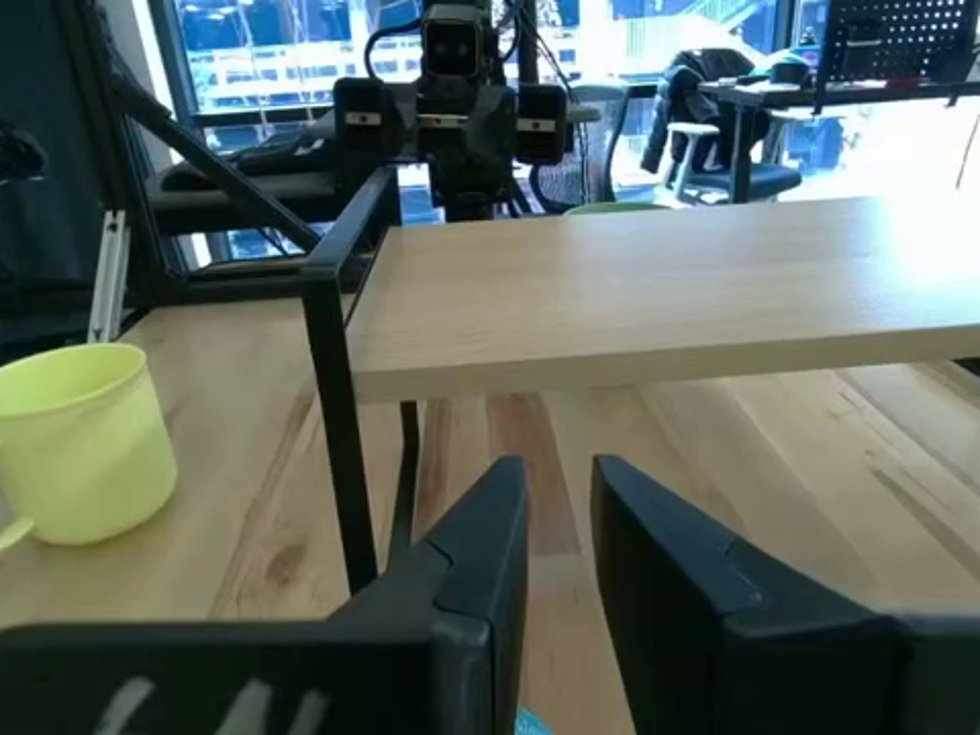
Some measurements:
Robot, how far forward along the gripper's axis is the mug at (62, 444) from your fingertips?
Projected onto the approach axis, the distance from the fingertips to the mug at (62, 444) comes to 20.0 centimetres.
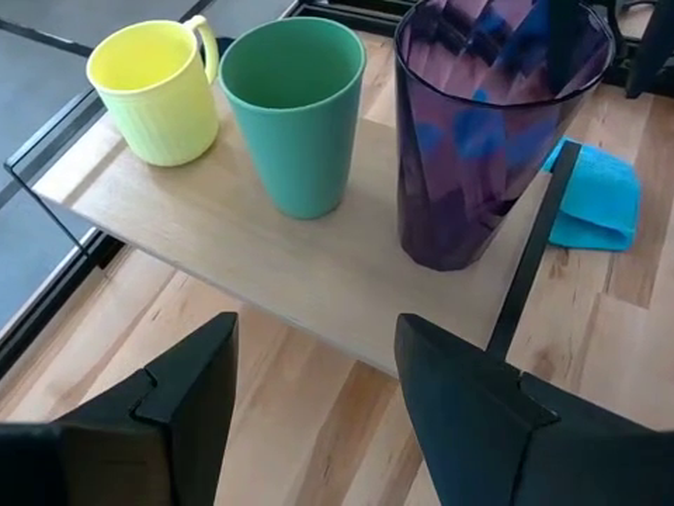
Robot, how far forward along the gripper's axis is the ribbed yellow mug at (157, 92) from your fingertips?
Projected onto the approach axis, the distance from the fingertips to the ribbed yellow mug at (157, 92) comes to 25.2 centimetres.
